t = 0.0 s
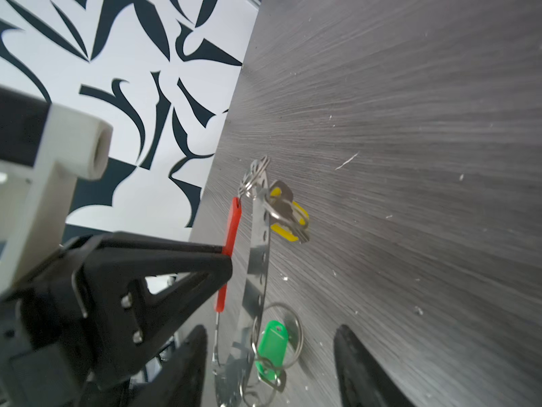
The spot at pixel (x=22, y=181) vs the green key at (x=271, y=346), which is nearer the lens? The spot at pixel (x=22, y=181)
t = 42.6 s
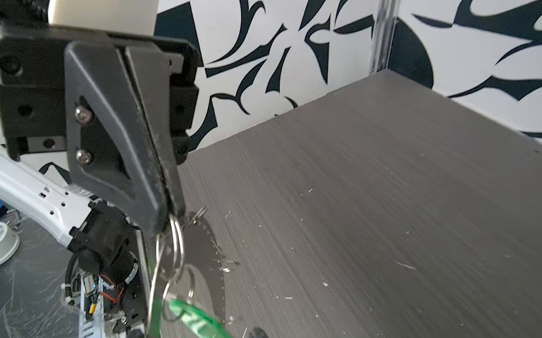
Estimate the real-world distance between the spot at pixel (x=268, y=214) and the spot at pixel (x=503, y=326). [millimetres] 322 millimetres
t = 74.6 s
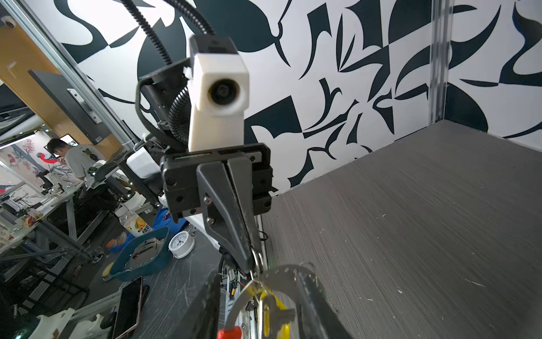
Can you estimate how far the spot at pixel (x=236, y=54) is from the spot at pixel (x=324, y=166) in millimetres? 727 millimetres
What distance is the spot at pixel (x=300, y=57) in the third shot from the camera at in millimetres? 588 millimetres
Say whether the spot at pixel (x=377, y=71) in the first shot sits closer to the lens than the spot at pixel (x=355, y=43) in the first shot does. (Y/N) Y
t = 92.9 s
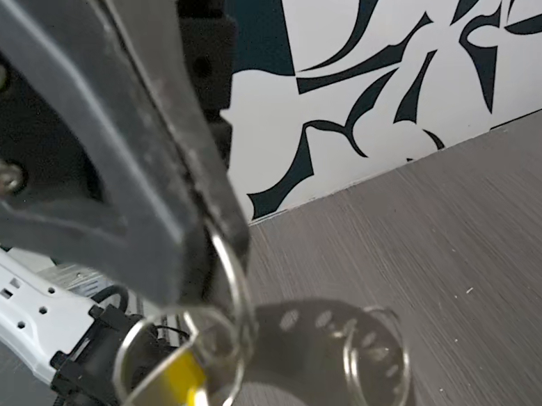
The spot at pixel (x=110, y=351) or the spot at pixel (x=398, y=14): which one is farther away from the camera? The spot at pixel (x=398, y=14)
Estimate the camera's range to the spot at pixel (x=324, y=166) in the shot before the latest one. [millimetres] 786 millimetres
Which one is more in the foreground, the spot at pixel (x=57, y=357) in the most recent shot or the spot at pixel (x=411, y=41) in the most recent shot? The spot at pixel (x=57, y=357) in the most recent shot
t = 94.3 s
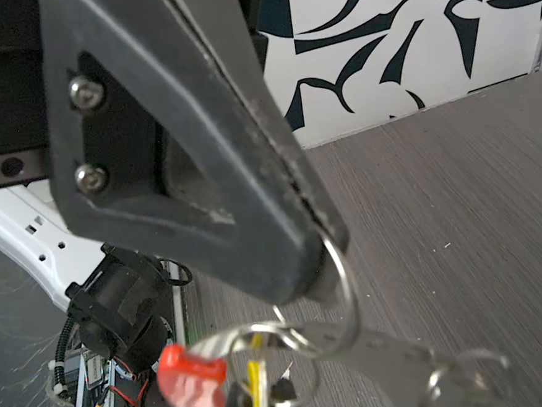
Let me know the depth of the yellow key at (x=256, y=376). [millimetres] 93 millimetres
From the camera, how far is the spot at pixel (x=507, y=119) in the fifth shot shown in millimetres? 662 millimetres
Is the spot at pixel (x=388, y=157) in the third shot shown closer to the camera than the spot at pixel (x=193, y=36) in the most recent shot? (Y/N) N
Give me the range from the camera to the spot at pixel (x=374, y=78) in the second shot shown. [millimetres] 845 millimetres
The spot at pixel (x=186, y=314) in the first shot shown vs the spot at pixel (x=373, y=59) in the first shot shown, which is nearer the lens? The spot at pixel (x=186, y=314) in the first shot shown
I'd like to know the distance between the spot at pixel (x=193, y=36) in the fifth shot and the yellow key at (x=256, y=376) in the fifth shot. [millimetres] 68 millimetres
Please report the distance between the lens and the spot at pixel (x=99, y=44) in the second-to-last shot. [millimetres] 79 millimetres
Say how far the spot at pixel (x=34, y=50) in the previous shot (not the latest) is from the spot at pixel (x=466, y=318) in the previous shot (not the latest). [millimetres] 507 millimetres
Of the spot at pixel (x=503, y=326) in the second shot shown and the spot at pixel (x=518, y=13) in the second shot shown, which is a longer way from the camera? The spot at pixel (x=518, y=13) in the second shot shown
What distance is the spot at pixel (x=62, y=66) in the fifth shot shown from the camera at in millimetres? 88 millimetres
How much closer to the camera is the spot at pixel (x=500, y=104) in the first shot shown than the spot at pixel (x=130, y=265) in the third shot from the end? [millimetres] 641 millimetres
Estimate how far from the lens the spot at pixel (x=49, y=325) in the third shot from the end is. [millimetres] 635 millimetres
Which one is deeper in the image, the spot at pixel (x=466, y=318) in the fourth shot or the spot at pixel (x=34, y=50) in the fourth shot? The spot at pixel (x=466, y=318) in the fourth shot
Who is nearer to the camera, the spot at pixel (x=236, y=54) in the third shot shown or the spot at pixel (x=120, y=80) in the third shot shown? The spot at pixel (x=236, y=54) in the third shot shown
